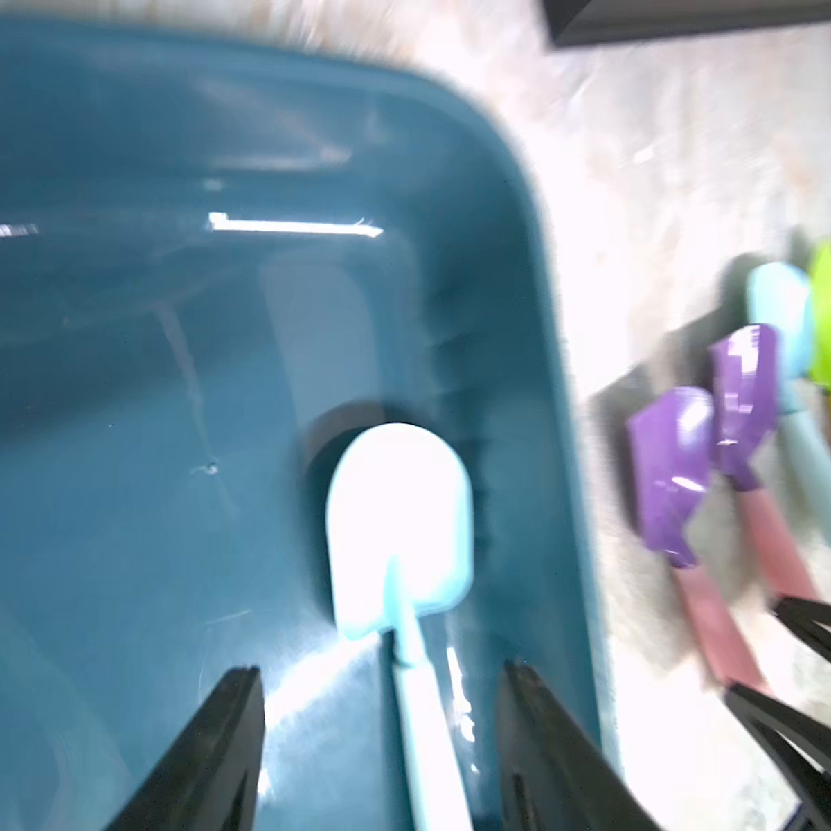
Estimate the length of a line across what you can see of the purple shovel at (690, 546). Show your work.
True size ≈ 17.5 cm
Edges: (662, 396), (716, 679)
Size in pixels = √((716 - 662)² + (679 - 396)²) = 288 px
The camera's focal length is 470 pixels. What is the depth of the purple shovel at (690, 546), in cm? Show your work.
Depth = focal length × true size / size in pixels = 470 × 17.5 / 288 = 28.6 cm
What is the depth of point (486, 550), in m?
0.213
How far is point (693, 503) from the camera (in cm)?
28.8
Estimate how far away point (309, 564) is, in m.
0.196
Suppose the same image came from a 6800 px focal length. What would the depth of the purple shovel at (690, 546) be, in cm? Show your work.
Depth = focal length × true size / size in pixels = 6800 × 17.5 / 288 = 413.2 cm
